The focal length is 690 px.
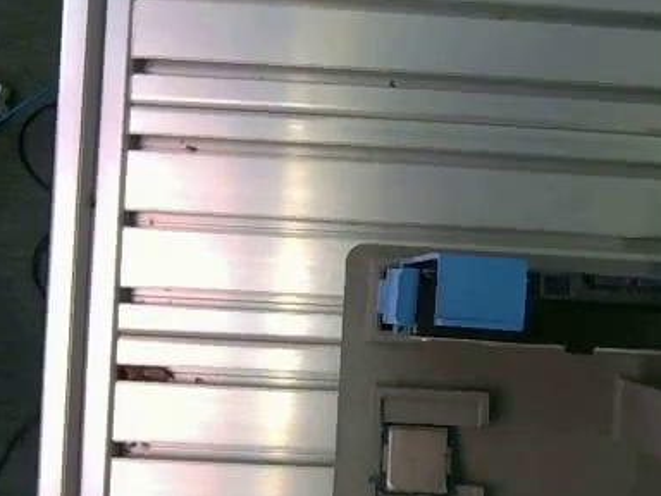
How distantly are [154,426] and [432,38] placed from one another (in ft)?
0.816

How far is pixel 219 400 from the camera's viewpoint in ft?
1.169

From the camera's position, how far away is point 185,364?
14.19 inches

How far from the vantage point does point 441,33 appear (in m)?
0.363

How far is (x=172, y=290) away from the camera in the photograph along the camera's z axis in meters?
0.364

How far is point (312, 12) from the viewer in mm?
369

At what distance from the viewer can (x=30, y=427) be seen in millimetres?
1221

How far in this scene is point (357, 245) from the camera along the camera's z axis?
35.7 cm

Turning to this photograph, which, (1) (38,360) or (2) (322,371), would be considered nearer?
(2) (322,371)

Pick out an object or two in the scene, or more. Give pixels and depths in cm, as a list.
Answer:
- disk [611, 314]: 19.4 cm
- holder [544, 443]: 33.3 cm
- small square chip [412, 460]: 32.9 cm

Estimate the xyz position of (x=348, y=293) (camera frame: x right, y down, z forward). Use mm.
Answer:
(10, 23, 348)

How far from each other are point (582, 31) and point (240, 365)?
25.2 cm

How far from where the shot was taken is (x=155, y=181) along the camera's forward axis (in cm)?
36.8

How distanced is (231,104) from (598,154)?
194 millimetres

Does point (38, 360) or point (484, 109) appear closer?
point (484, 109)

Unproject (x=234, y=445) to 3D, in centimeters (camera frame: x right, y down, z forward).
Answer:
(-4.9, 10.2, 35.4)

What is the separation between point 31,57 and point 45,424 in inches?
42.15

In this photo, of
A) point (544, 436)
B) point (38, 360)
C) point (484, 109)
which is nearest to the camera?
point (544, 436)
